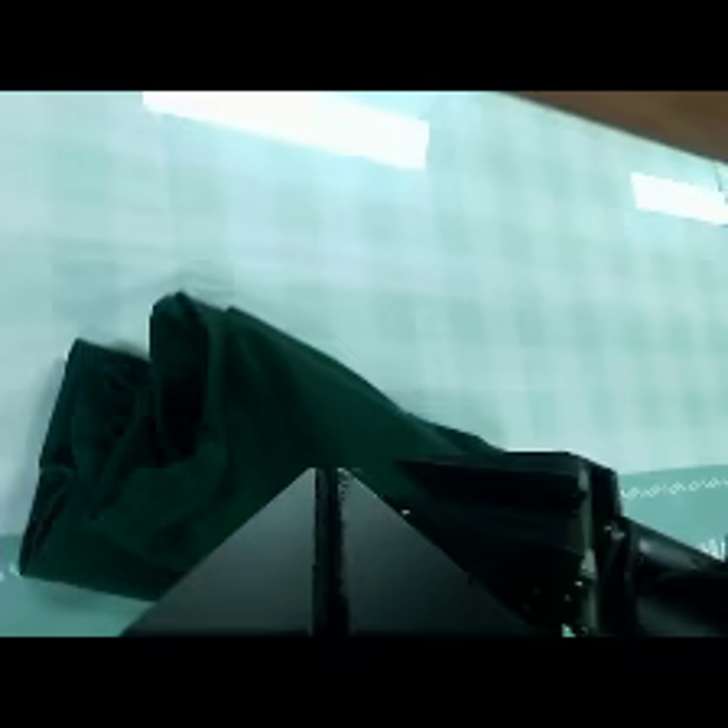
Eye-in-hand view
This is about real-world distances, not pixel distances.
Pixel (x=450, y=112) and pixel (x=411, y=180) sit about ninety-six millimetres from each other.
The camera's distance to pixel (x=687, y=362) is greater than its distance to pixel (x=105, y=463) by three hundred eighty-six millimetres.
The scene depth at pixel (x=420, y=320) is six hundred four millimetres.
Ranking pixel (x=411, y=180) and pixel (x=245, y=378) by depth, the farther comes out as pixel (x=411, y=180).
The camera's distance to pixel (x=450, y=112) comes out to six hundred eighty-seven millimetres.
